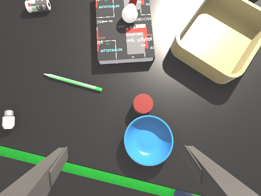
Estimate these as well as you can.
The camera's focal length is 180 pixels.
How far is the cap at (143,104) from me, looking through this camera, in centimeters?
37.0 cm
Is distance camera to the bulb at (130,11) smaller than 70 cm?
Yes
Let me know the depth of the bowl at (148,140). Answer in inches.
15.1 in
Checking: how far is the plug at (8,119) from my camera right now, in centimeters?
37.3 cm
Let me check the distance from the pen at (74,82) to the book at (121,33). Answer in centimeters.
15.1 cm
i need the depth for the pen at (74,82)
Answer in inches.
15.9 in
